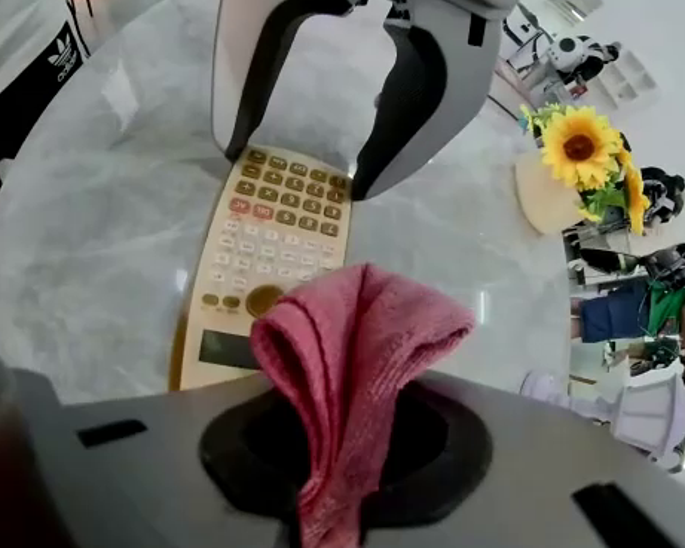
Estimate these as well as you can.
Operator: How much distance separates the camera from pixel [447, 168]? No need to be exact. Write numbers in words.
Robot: twenty centimetres
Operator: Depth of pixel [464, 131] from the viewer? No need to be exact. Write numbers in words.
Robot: twenty-three centimetres
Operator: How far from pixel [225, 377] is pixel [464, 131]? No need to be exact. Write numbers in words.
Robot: thirty-three centimetres
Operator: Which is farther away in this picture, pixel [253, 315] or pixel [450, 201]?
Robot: pixel [450, 201]
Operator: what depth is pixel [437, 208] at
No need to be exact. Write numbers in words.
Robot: eighteen centimetres
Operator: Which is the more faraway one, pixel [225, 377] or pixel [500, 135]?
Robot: pixel [500, 135]
